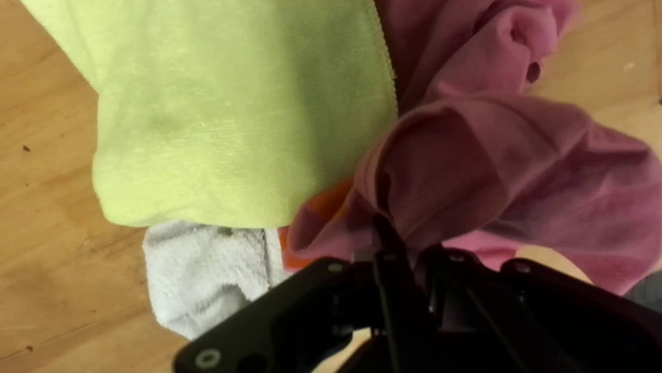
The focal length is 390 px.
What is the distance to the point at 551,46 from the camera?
8.28 inches

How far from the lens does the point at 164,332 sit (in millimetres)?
338

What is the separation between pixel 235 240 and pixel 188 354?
5.64 inches

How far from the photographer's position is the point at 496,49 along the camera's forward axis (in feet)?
0.60

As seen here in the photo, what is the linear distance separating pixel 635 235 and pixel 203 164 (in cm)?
18.9

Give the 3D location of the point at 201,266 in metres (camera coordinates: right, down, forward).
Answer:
(-0.076, 0.047, 0.230)

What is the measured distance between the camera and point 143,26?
18.3 cm

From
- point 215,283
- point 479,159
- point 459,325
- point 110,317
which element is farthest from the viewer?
point 110,317

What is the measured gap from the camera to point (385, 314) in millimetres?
93

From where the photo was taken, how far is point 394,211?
0.15 m

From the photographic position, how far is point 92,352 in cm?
34.7

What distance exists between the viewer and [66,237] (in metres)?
0.29

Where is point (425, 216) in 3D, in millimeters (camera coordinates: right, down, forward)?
(34, 11, 141)

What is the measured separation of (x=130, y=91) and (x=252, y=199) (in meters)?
0.08

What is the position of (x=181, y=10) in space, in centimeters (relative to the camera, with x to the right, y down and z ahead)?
(-6.9, -8.0, 17.9)

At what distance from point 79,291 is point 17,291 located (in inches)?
1.90

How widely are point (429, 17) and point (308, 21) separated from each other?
0.07m

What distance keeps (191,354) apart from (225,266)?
0.15 m

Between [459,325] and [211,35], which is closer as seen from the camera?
[459,325]

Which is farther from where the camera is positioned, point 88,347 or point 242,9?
point 88,347

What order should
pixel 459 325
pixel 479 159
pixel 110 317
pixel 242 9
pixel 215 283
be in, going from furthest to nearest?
pixel 110 317 > pixel 215 283 > pixel 242 9 > pixel 479 159 > pixel 459 325

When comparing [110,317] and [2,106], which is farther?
[110,317]

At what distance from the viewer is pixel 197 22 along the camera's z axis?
18.0cm
